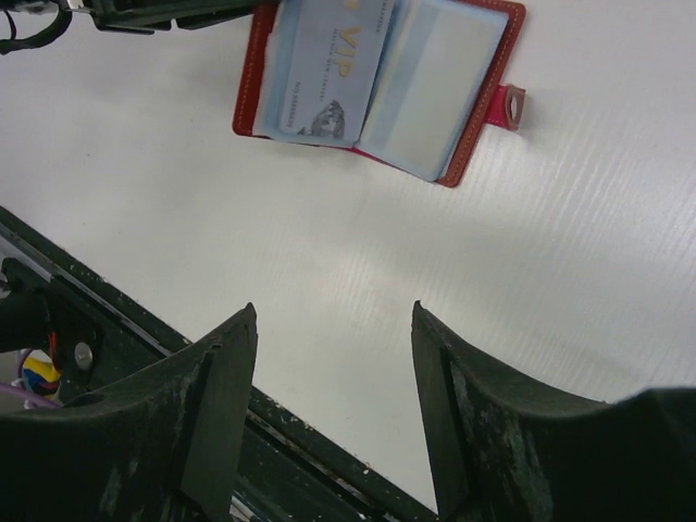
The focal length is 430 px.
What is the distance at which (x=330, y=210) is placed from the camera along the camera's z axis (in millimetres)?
297

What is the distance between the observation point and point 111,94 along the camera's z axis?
1.338 feet

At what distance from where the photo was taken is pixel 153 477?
0.232 ft

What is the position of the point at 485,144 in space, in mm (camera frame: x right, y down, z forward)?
(78, -69, 246)

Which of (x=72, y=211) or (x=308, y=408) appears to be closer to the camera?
(x=308, y=408)

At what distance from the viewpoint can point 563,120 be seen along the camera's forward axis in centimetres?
22.6

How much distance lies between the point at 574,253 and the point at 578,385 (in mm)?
71

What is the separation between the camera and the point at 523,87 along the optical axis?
0.23m

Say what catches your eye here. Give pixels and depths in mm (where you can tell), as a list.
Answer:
- pale silver-white credit card [327,71]
- card holder [375,82]: 269 mm

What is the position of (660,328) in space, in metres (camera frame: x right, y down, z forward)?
(0.154, 0.033, 0.210)

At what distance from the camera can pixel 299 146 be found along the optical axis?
0.31m

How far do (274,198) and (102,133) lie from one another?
226 millimetres

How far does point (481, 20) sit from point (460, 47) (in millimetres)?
18

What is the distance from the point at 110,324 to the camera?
1.396ft

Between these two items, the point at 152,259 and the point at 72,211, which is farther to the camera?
the point at 72,211

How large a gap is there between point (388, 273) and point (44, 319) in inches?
15.73

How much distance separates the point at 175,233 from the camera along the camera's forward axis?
1.223ft

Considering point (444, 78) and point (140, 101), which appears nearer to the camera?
point (444, 78)
